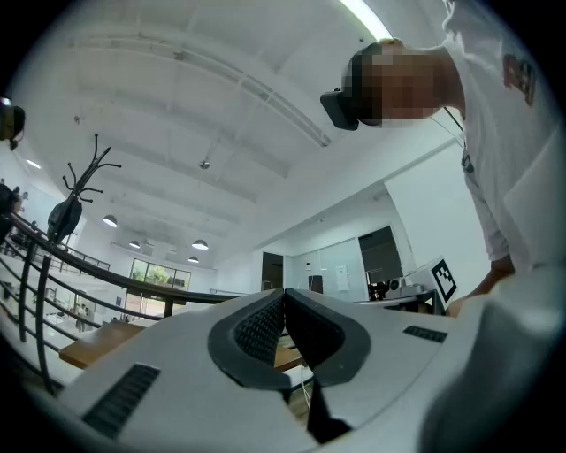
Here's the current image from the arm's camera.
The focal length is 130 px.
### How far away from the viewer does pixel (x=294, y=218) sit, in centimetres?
294.6cm.

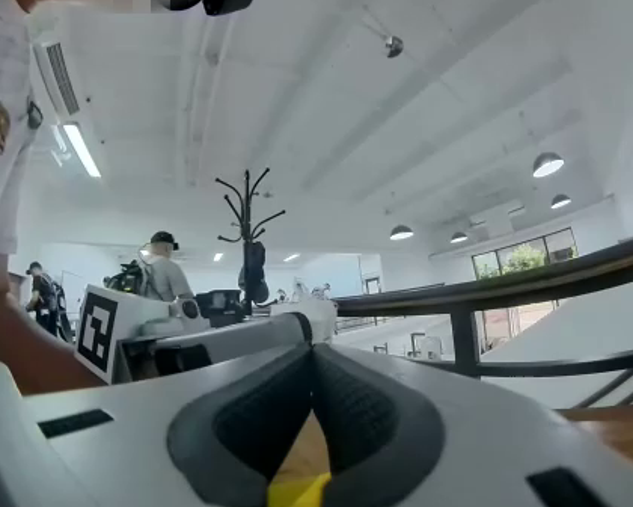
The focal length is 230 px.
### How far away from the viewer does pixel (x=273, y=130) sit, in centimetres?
402.2cm.

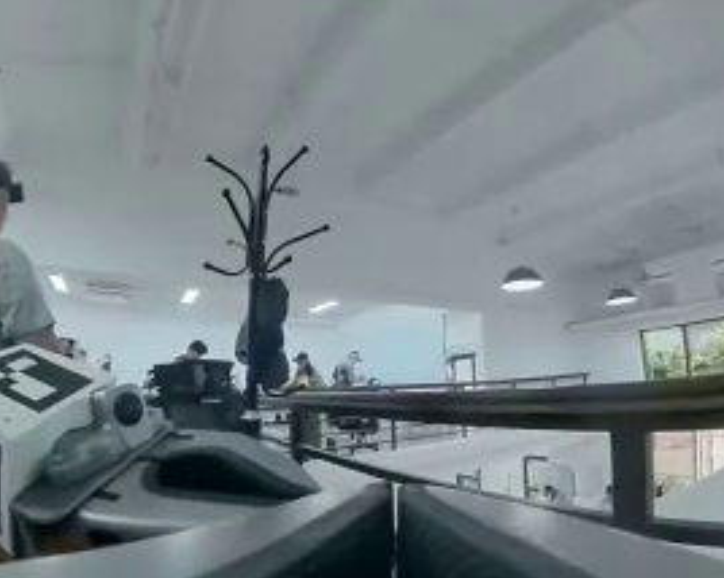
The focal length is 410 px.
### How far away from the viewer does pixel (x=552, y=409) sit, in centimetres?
76.2cm.

